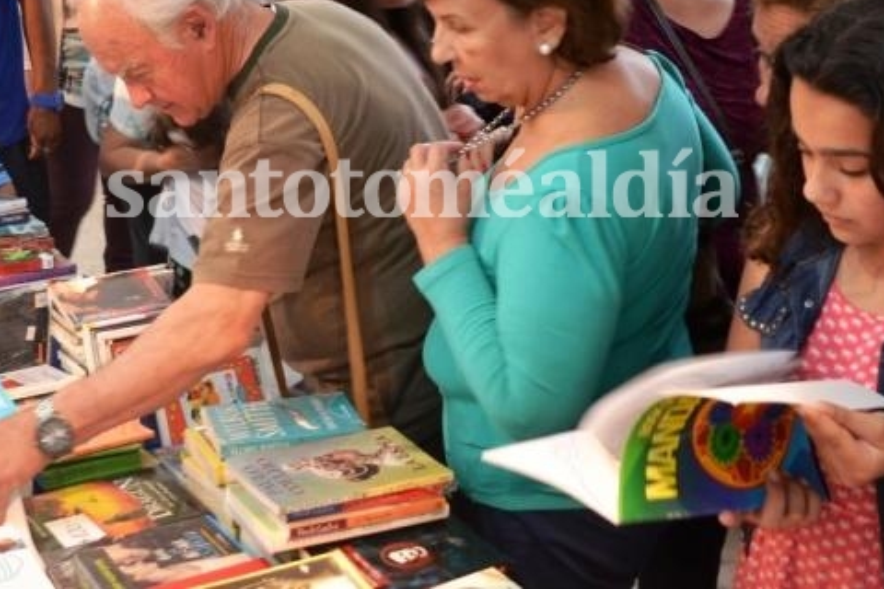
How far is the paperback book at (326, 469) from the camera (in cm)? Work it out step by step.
Endpoints: (248, 491), (434, 458)
Real span ≈ 24.6 cm
Span in pixels = sqrt((434 - 248)^2 + (491 - 458)^2) = 189 px
Focal length ≈ 1540 px
Depth = focal length * real span / span in pixels = 1540 * 24.6 / 189 = 200.4 cm
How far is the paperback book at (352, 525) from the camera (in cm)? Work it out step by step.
Endpoints: (224, 508), (448, 515)
Real span ≈ 28.3 cm
Span in pixels = sqrt((448 - 224)^2 + (515 - 508)^2) = 224 px
Depth = focal length * real span / span in pixels = 1540 * 28.3 / 224 = 194.6 cm
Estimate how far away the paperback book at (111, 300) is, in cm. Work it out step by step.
Endpoints: (51, 307), (171, 286)
Real span ≈ 21.6 cm
Span in pixels = sqrt((171 - 51)^2 + (307 - 286)^2) = 122 px
Depth = focal length * real span / span in pixels = 1540 * 21.6 / 122 = 272.7 cm
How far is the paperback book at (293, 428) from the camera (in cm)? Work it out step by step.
Endpoints: (205, 434), (354, 406)
Real span ≈ 21.4 cm
Span in pixels = sqrt((354 - 205)^2 + (434 - 406)^2) = 152 px
Depth = focal length * real span / span in pixels = 1540 * 21.4 / 152 = 216.8 cm
